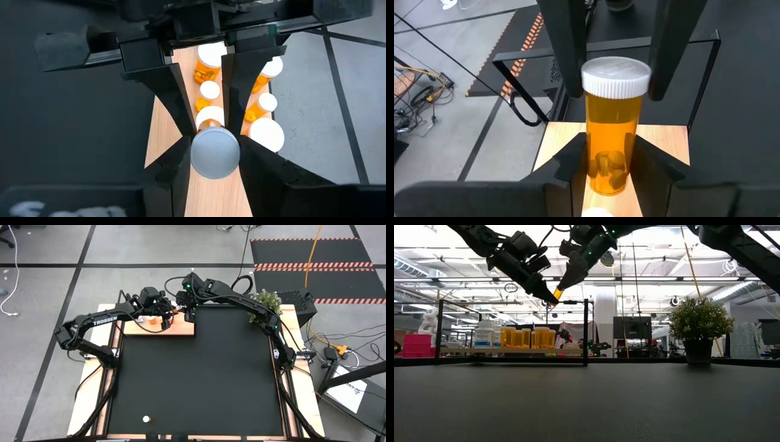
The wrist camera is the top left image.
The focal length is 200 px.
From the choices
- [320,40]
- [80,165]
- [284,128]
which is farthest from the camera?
[320,40]

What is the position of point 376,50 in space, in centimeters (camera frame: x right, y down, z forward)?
(170.5, -54.4, 180.3)

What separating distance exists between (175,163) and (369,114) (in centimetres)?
199.1

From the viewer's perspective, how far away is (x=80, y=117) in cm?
32.0

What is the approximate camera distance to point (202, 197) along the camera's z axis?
0.867 feet

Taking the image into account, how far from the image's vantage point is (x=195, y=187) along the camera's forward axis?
268mm

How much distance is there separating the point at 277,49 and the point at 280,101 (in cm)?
142.1

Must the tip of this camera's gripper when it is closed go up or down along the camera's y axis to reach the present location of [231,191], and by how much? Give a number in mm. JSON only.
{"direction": "down", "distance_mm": 97}

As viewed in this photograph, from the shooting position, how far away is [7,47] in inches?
13.56

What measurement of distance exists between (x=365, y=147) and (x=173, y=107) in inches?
70.50

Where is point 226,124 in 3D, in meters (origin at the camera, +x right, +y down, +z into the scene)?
(0.024, 0.011, 0.145)

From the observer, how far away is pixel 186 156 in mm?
80

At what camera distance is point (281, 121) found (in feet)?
4.433

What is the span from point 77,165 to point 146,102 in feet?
0.479

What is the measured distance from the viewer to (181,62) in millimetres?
340

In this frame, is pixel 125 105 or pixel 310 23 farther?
pixel 125 105

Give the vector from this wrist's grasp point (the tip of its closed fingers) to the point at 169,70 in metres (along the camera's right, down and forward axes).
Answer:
(-0.025, -0.041, 0.002)

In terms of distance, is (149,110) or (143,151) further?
(149,110)

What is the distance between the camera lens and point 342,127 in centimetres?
141.9

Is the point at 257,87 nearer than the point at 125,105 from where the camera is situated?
Yes

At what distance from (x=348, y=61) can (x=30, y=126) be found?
2177 mm

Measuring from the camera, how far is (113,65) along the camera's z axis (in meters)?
0.364

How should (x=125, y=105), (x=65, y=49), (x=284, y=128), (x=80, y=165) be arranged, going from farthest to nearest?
(x=284, y=128)
(x=125, y=105)
(x=80, y=165)
(x=65, y=49)

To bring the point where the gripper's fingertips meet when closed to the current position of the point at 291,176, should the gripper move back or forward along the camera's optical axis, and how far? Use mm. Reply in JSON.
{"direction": "back", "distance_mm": 48}

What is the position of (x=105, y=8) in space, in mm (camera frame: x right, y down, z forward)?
(-188, -214, 411)

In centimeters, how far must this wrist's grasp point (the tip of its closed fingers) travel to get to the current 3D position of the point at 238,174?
19.8

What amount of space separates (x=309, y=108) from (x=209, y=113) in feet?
4.775
